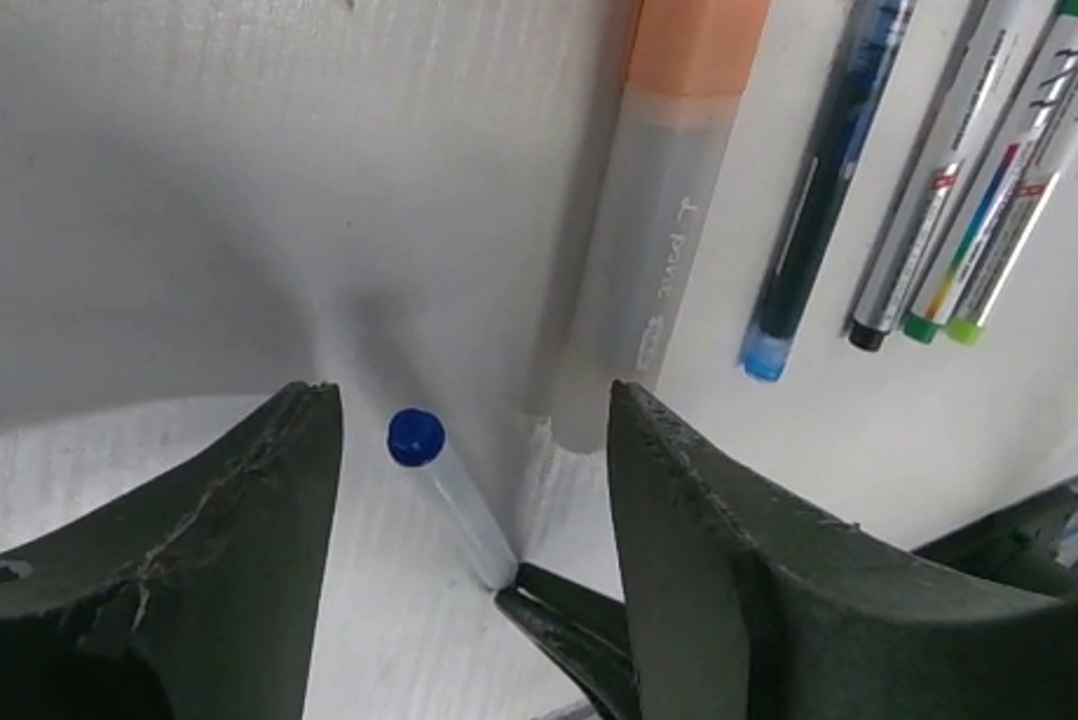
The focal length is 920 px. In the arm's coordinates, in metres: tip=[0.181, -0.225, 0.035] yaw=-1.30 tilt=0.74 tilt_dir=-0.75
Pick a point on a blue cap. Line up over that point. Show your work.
Blue cap: at (413, 437)
Going straight down, the gripper lands at: (401, 344)
Gap right in the picture ~ -0.002 m
Gap up in the picture ~ -0.016 m
Picture right, in the arm's axes = (cos(yaw), sin(yaw)) = (cos(-1.30), sin(-1.30)) = (0.267, -0.964)
Picture up, in the arm's axes = (-sin(yaw), cos(yaw)) = (0.964, 0.267)
Move = gap right * picture right + gap up * picture up = -0.002 * (0.267, -0.964) + (-0.016) * (0.964, 0.267) = (-0.016, -0.002) m
New position = tip + move = (0.181, -0.225) + (-0.016, -0.002) = (0.165, -0.227) m
Distance to move = sqrt((-0.016)**2 + (-0.002)**2) = 0.016 m
Already lined up (within 0.02 m)? 0.016 < 0.02, so yes
